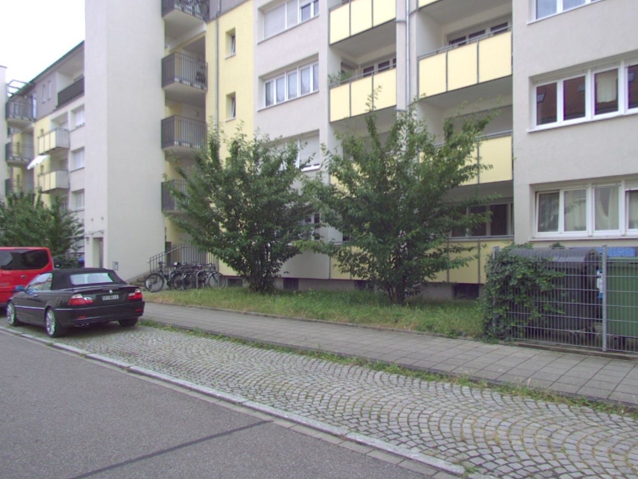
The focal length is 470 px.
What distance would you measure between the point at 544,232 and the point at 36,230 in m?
27.2

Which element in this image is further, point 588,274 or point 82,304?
point 82,304

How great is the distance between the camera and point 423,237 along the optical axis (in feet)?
35.8

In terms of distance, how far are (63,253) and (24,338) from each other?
65.7 feet

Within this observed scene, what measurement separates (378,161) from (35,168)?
122ft

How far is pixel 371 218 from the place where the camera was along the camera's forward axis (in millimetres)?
10442

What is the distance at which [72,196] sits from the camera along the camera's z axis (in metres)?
33.6

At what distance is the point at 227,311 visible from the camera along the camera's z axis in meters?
12.3

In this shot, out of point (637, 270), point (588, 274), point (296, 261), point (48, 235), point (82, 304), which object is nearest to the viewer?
point (637, 270)

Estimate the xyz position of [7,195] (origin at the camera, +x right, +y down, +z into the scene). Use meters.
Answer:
(-24.29, -3.31, 37.81)

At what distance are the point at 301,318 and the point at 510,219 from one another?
7586 millimetres

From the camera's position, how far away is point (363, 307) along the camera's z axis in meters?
10.3

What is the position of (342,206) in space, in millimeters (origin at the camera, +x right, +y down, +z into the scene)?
(558, -740, 10791)

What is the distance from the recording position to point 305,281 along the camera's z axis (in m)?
17.8

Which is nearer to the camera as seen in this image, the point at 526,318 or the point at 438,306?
the point at 526,318

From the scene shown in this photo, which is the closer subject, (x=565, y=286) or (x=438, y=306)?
(x=565, y=286)

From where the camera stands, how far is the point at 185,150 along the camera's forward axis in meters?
21.9

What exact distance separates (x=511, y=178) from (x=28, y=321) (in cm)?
1227

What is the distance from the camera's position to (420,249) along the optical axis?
10.2m

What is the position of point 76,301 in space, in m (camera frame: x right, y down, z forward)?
(-4.85, 1.22, 9.58)

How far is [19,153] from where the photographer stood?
4178cm

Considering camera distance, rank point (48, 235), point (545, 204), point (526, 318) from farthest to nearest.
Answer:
point (48, 235) → point (545, 204) → point (526, 318)

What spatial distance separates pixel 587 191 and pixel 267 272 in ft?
31.1
